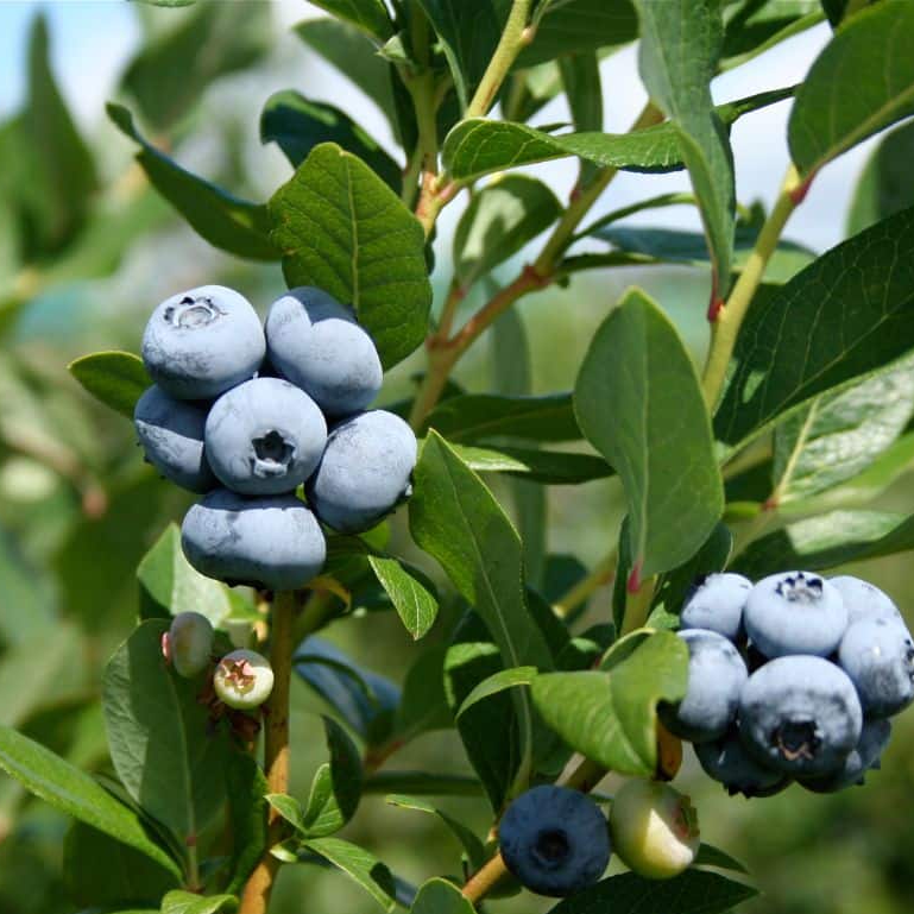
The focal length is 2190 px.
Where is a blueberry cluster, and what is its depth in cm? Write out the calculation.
Position in the image: (269, 430)
Opposite edges: (212, 285), (320, 571)
Span in the image = √((320 − 212)² + (571 − 285)²) = 306 px
Actual span ≈ 3.5 cm
Depth = focal length × actual span / span in the image = 2190 × 3.5 / 306 = 25.0 cm
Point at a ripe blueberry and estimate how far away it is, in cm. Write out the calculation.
Position in the image: (254, 541)
Opposite edges: (183, 528), (326, 552)
Span in the image = √((326 − 183)² + (552 − 528)²) = 145 px
Actual span ≈ 1.7 cm
Depth = focal length × actual span / span in the image = 2190 × 1.7 / 145 = 25.7 cm
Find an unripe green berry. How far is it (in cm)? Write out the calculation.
Position in the image: (654, 829)
Opposite edges: (628, 781), (678, 872)
Span in the image = √((678 − 628)² + (872 − 781)²) = 104 px
Actual span ≈ 1.2 cm
Depth = focal length × actual span / span in the image = 2190 × 1.2 / 104 = 25.3 cm
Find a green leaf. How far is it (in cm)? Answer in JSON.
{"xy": [893, 528], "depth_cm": 28.9}
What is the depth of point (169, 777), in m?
0.29
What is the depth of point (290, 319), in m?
0.25
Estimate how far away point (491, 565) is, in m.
0.26
